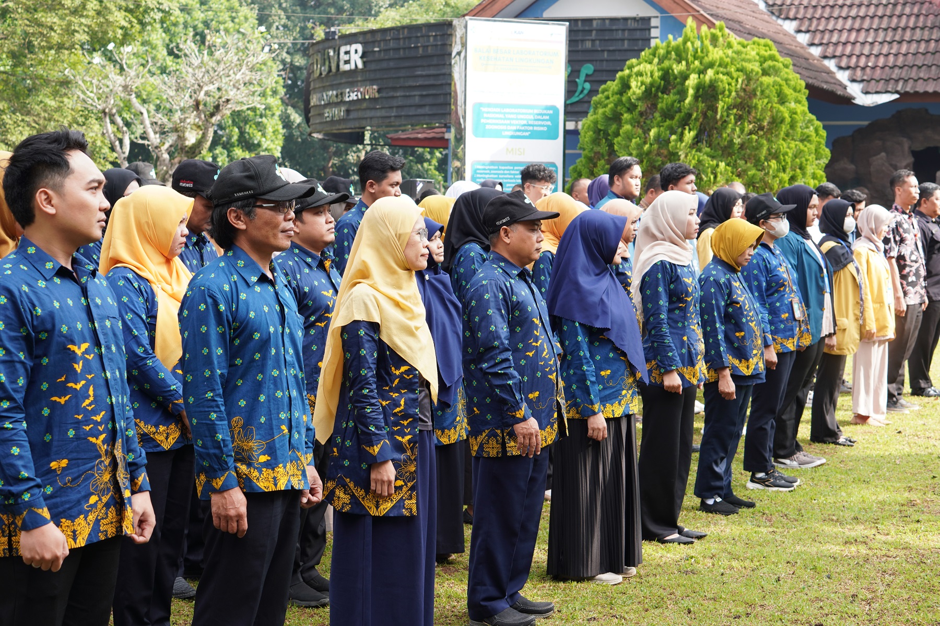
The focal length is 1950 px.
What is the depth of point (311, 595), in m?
7.62
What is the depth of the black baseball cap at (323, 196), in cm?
770.0
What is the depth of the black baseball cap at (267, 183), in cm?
548.0
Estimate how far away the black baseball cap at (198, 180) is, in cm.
790.0
